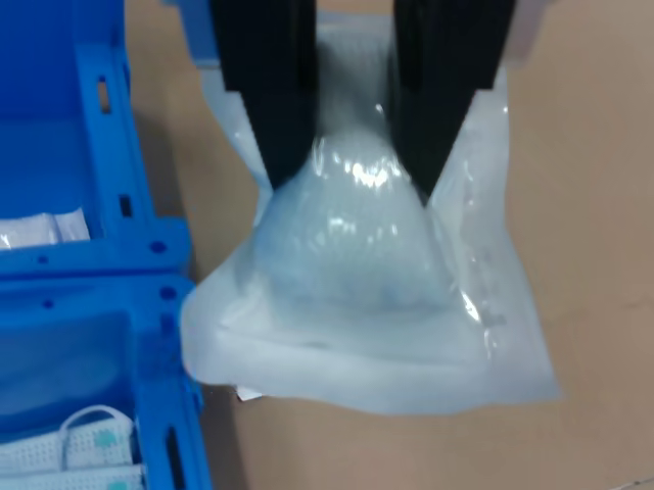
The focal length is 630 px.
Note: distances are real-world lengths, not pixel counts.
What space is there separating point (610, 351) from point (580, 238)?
58 mm

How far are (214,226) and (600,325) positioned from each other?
0.19 meters

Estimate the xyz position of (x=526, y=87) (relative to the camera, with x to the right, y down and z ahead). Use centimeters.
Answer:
(11.0, -8.8, 35.6)

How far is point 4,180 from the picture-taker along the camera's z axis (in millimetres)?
320

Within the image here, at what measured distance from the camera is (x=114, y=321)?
0.635 ft

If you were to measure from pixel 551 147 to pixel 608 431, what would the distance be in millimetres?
147

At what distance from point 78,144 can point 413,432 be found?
8.71 inches

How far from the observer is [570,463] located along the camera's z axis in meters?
0.28

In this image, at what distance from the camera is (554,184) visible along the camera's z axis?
13.03 inches

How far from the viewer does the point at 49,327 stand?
18.6 cm

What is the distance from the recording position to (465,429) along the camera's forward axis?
28.0 centimetres

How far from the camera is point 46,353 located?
0.20 m

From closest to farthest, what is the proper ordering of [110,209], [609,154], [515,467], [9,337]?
[9,337] < [110,209] < [515,467] < [609,154]

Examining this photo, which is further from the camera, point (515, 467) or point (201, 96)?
point (201, 96)

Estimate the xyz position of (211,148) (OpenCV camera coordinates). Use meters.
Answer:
(-0.063, -0.050, 0.333)

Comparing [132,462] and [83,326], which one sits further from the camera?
[132,462]

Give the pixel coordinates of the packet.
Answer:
(357, 296)

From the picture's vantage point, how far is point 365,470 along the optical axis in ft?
0.89
